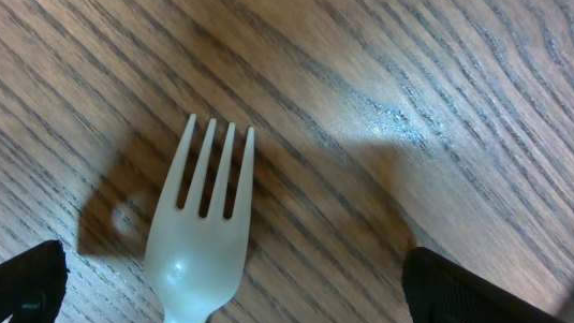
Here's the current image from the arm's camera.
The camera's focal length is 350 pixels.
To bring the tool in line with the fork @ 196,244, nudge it left.
